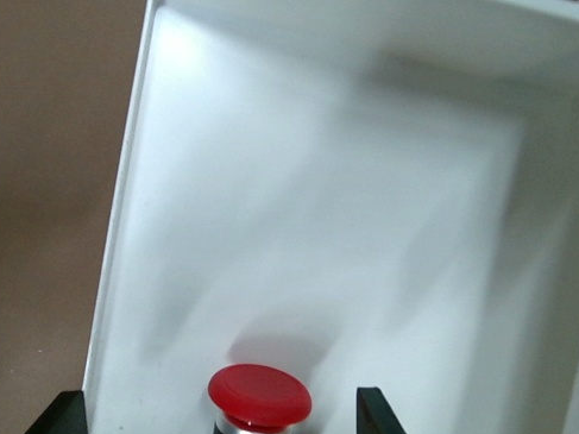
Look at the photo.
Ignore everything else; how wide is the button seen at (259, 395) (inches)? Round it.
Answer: 1 in
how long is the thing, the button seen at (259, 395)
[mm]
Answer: 39 mm
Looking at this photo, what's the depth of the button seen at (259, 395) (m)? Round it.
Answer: 0.17 m
